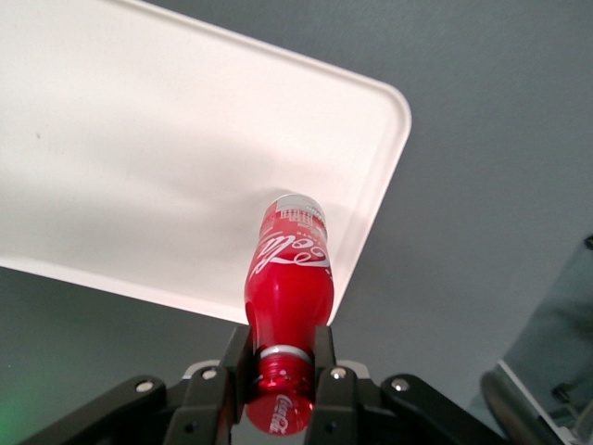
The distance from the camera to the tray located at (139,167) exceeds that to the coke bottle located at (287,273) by 5.2 in.
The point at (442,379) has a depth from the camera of 16.8 in.
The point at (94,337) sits 14.9 in from the camera.
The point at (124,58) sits 11.0 in from the camera.
